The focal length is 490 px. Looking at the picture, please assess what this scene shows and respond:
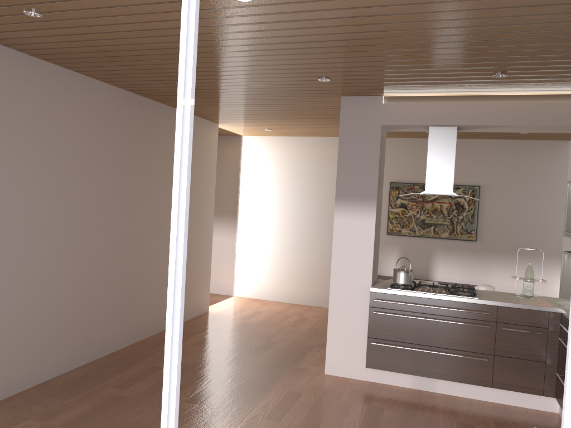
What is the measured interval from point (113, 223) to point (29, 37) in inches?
81.1

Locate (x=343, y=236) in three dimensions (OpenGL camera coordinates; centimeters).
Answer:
(56, -21, -476)

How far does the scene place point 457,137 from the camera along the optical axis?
7.04 meters

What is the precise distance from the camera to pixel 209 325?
640cm

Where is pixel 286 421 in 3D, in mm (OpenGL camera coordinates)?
(11, -1575, -3749)

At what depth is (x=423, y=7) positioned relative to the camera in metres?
2.52

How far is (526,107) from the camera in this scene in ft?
13.9

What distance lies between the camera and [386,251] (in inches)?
297

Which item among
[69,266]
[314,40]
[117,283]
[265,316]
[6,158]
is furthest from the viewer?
[265,316]

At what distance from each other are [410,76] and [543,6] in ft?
4.80

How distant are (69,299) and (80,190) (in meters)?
0.99

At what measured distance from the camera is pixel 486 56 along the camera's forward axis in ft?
10.7

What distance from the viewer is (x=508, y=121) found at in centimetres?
429

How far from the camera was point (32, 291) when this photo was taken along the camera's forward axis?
4059mm

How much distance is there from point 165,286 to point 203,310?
3.75 ft

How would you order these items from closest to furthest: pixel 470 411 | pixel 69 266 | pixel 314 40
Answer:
pixel 314 40 < pixel 470 411 < pixel 69 266

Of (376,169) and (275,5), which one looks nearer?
(275,5)

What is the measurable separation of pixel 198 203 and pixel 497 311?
396 centimetres

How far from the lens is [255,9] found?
268 centimetres

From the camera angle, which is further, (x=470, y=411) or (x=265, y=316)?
(x=265, y=316)

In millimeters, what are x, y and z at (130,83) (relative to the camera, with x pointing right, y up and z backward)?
(-1476, 1243, -4701)

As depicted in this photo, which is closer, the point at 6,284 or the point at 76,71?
the point at 6,284

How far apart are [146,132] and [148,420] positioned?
3056 millimetres
